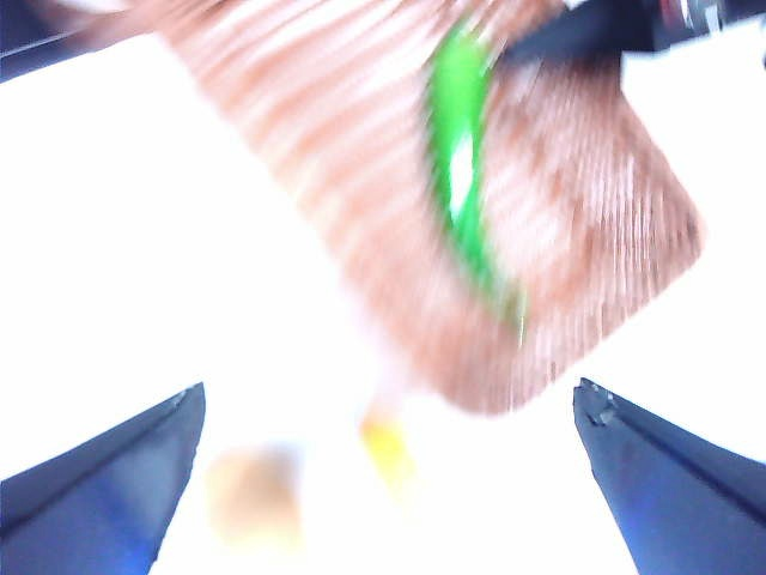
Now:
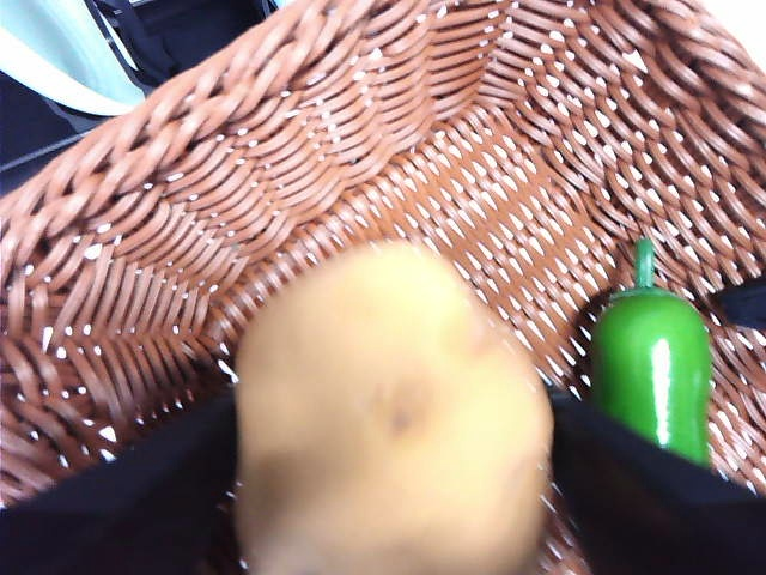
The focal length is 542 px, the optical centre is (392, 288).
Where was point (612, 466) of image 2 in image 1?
on the gripper
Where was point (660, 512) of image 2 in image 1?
on the gripper
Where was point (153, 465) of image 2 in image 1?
on the gripper
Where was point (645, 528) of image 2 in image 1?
on the gripper
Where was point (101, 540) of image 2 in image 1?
on the gripper
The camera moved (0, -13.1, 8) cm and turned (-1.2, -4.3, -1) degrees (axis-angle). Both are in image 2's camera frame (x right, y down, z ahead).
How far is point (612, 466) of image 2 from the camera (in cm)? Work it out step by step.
Same point in image 1: it moves with the camera, so can't triangulate
Depth ≈ 9.6 cm
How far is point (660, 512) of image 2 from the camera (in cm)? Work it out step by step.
Same point in image 1: it moves with the camera, so can't triangulate
Depth ≈ 8.3 cm
